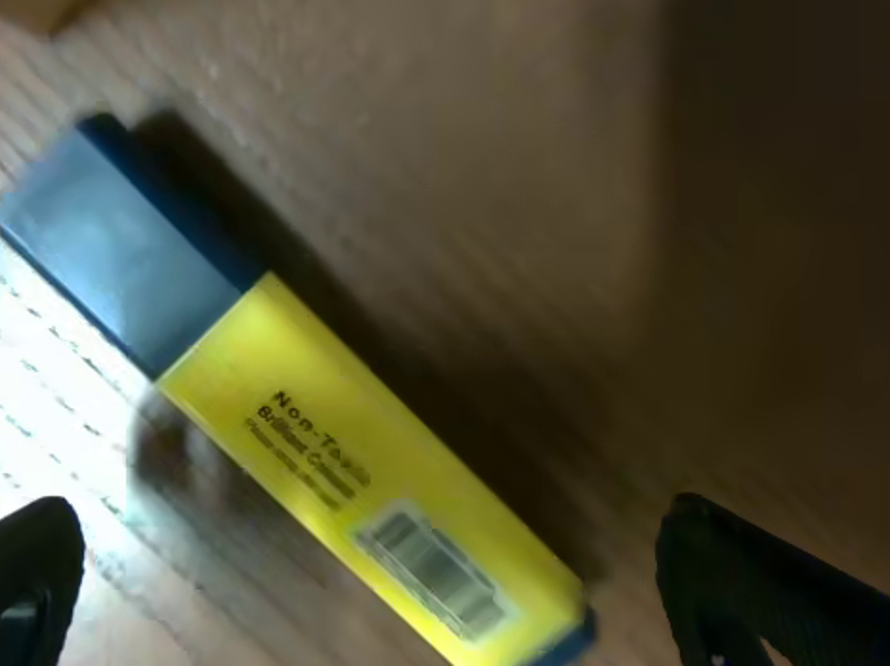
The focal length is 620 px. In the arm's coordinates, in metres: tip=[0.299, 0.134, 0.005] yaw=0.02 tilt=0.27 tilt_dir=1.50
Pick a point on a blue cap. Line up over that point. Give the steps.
Blue cap: at (130, 243)
Where the gripper would land: (363, 539)
Error right in the picture ≈ -0.033 m
Error up in the picture ≈ 0.047 m
Picture right, in the arm's axes = (cos(yaw), sin(yaw)) = (cos(0.02), sin(0.02)) = (1.000, 0.020)
Picture up, in the arm's axes = (-sin(yaw), cos(yaw)) = (-0.020, 1.000)
Move = error right × picture right + error up × picture up = -0.033 × (1.000, 0.020) + 0.047 × (-0.020, 1.000) = (-0.034, 0.046) m
Target = tip + move = (0.299, 0.134) + (-0.034, 0.046) = (0.265, 0.180) m
Length of the move = √((-0.034)² + 0.046²) = 0.057 m
Lined up before the move (within 0.02 m)? 0.057 ≥ 0.02, so no
